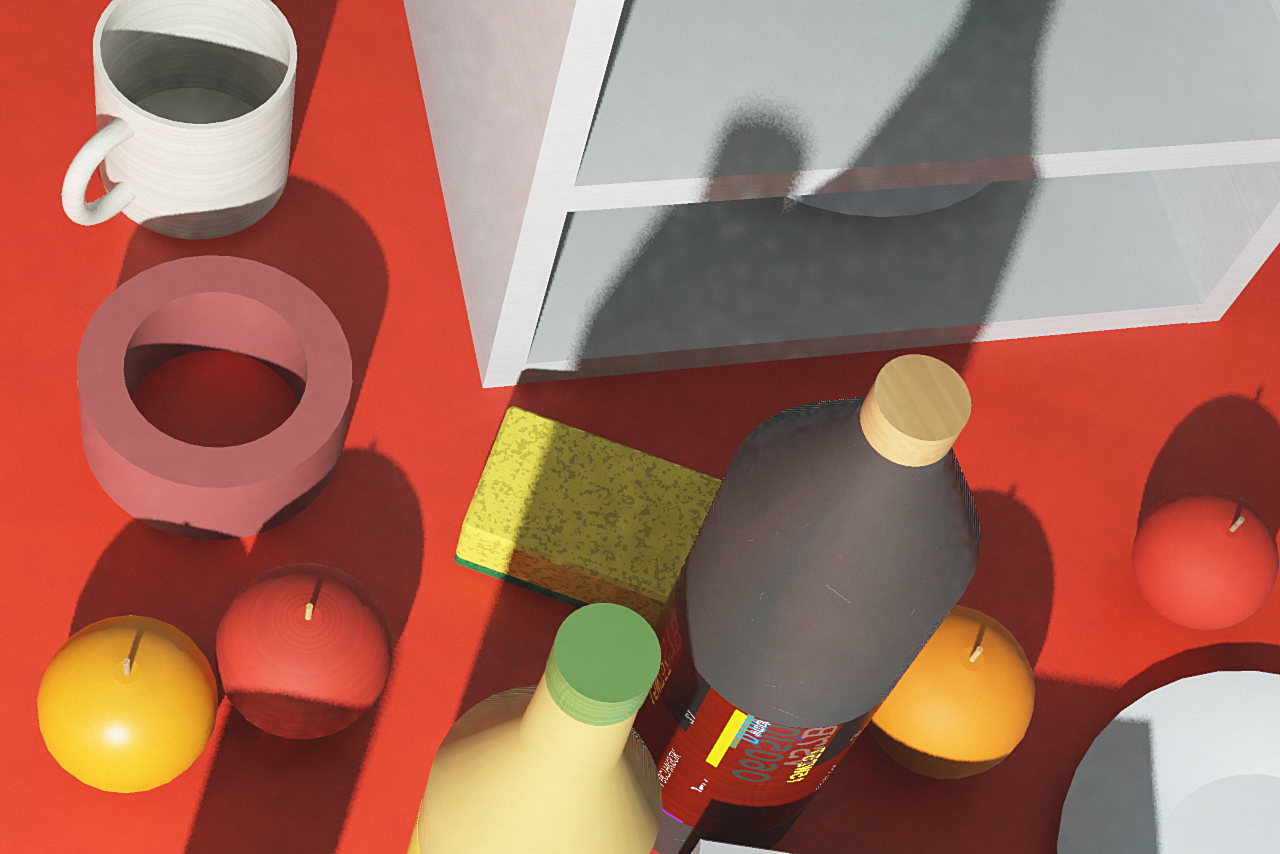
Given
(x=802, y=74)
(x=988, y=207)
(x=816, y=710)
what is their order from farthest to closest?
(x=988, y=207)
(x=802, y=74)
(x=816, y=710)

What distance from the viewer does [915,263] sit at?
104.1 cm

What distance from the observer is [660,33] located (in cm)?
90.2

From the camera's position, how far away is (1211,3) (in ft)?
3.185

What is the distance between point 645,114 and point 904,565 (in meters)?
0.276

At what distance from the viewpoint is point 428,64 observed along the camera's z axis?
3.396 ft

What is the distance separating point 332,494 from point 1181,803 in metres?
0.393

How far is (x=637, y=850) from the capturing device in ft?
2.239

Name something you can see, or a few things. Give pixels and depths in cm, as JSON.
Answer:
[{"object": "bottle", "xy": [807, 601], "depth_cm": 68.6}]

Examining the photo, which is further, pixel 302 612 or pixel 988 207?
pixel 988 207

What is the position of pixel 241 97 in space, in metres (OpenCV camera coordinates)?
(-0.190, -0.157, 1.029)

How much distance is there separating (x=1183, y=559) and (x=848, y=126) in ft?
0.796

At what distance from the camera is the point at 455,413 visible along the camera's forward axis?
97.3cm

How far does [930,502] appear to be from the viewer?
2.194 feet

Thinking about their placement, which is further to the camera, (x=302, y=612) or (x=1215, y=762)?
(x=1215, y=762)

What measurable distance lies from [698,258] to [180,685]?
13.08 inches

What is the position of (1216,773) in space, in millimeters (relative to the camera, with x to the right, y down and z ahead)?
(253, 152, 949)

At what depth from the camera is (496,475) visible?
92.2cm
